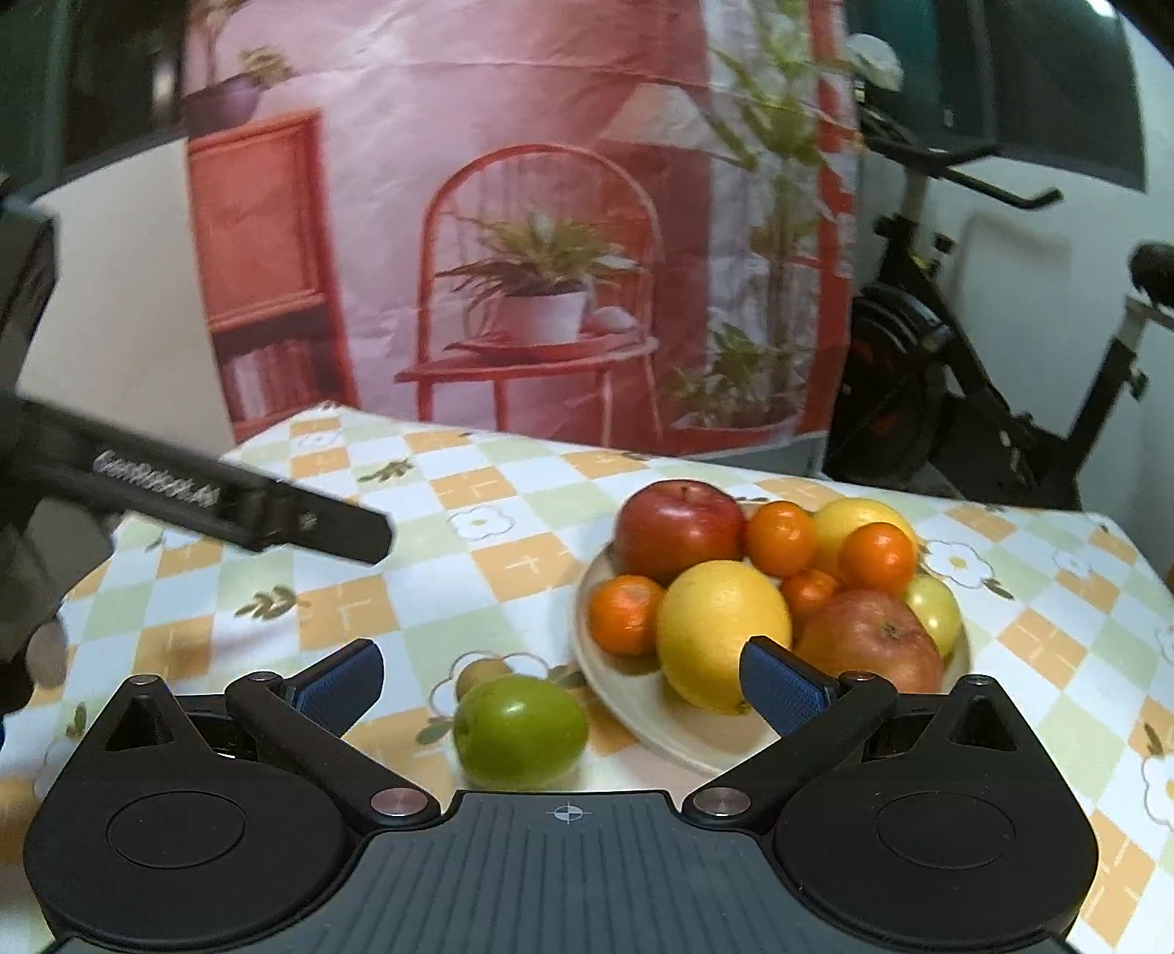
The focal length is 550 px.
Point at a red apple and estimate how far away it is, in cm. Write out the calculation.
Position in the image: (679, 525)
Opposite edges: (613, 550), (739, 507)
Size in the image = √((739 - 613)² + (550 - 507)²) = 133 px
Physical size ≈ 6.6 cm
Depth = focal length × physical size / size in the image = 550 × 6.6 / 133 = 27.3 cm
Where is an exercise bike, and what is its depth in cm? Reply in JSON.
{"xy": [899, 419], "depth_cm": 110.3}
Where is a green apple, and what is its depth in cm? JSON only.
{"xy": [519, 730], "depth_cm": 17.4}
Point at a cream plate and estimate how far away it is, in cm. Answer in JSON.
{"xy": [698, 740], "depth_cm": 20.5}
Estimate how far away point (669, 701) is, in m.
0.22
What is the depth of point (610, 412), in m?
0.99
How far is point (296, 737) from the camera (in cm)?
6.8
